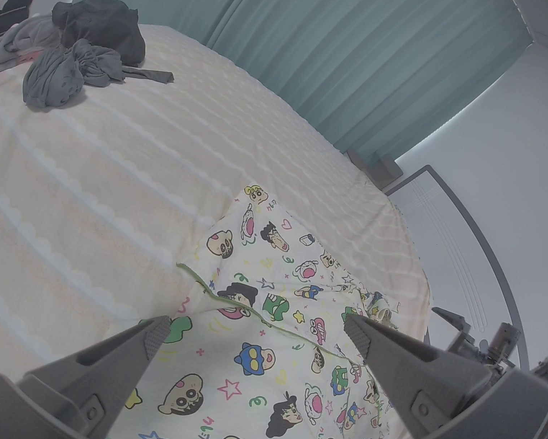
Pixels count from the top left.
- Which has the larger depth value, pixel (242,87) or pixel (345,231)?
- Pixel (242,87).
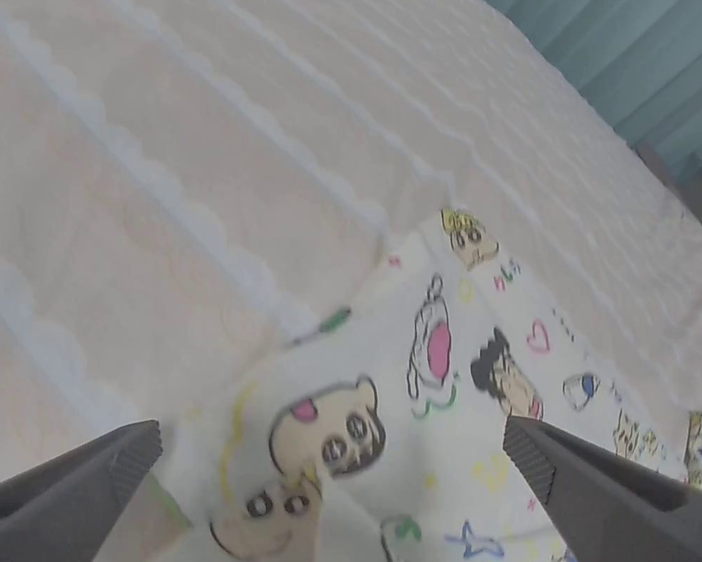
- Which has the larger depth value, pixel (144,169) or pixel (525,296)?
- Pixel (525,296).
